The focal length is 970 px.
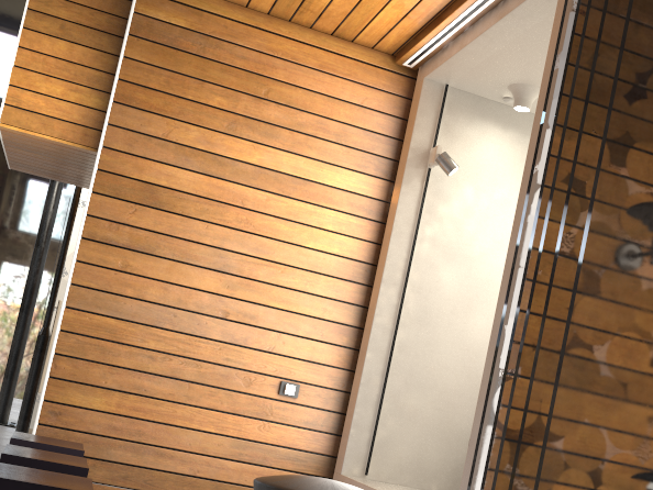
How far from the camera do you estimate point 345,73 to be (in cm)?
611

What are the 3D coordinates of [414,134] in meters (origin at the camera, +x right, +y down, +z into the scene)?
(0.54, -0.67, 6.00)

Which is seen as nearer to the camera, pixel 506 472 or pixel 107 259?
pixel 506 472

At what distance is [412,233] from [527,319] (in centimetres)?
443

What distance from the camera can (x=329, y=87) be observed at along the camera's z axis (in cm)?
608

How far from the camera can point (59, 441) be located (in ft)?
16.2

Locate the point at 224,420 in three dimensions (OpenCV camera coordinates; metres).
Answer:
(-0.60, 1.03, 5.69)

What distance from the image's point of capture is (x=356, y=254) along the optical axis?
601 centimetres

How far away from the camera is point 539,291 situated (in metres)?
1.51

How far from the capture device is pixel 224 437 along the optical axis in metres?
5.67

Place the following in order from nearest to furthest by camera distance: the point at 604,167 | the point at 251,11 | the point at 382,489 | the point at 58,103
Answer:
the point at 604,167 → the point at 382,489 → the point at 251,11 → the point at 58,103

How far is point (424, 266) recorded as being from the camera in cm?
593

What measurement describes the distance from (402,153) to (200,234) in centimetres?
134

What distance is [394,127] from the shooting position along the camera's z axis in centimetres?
616

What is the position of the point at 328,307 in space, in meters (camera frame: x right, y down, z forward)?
(0.01, 0.38, 5.93)

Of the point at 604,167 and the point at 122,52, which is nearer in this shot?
the point at 604,167

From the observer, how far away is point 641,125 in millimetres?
1436

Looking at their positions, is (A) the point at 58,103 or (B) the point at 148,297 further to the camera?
(A) the point at 58,103

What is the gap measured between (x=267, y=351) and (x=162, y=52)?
72.4 inches

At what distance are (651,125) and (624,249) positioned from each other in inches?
7.4

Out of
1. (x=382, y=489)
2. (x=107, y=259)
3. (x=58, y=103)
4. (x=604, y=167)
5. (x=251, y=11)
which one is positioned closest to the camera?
(x=604, y=167)

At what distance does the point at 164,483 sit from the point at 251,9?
112 inches

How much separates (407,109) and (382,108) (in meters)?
0.17
